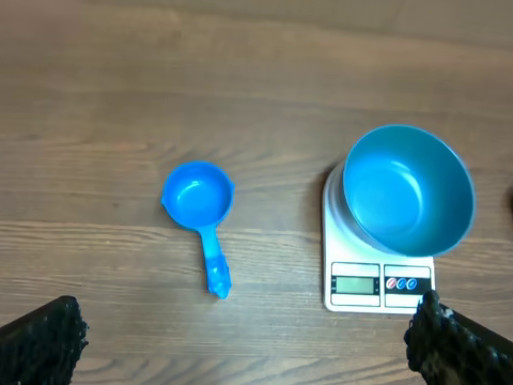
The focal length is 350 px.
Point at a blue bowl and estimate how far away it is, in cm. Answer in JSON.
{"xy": [407, 182], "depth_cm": 49.1}
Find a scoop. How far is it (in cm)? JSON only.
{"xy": [199, 185], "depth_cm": 48.2}
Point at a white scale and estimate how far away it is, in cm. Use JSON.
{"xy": [376, 281], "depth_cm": 46.1}
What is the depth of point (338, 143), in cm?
53.9
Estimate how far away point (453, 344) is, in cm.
8.1
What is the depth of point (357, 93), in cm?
57.4
